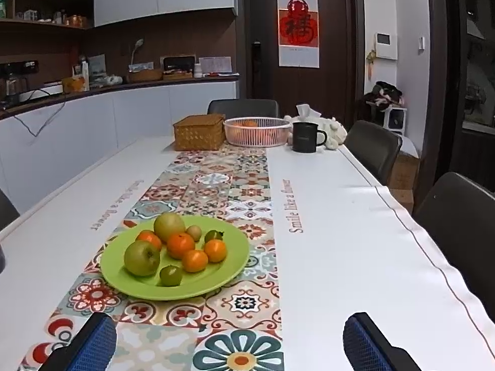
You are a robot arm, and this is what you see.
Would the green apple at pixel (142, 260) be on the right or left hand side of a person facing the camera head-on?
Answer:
right
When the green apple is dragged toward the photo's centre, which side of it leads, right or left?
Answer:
right
